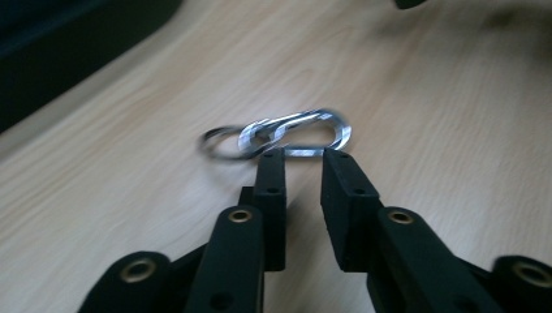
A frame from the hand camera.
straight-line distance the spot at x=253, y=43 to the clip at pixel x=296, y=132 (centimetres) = 7
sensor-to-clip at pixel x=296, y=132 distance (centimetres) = 14
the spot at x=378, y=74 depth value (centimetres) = 16
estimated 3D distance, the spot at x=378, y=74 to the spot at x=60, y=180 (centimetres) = 17
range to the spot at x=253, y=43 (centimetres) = 17
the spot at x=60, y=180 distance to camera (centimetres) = 12
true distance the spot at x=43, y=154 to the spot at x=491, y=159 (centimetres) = 21
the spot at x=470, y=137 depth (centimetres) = 14
